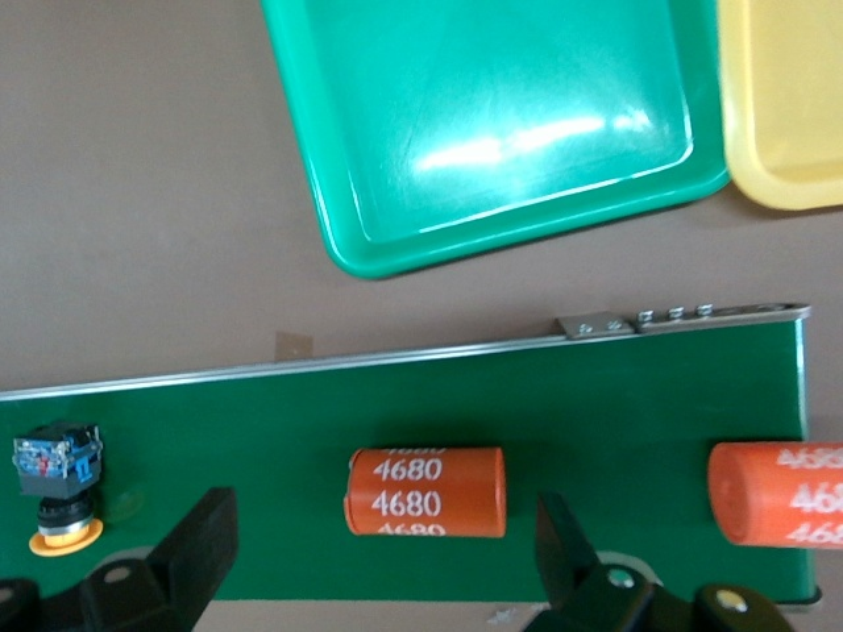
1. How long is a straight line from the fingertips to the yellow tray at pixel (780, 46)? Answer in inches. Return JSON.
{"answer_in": 12.7}
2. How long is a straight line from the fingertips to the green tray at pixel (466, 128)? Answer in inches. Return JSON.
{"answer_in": 9.7}
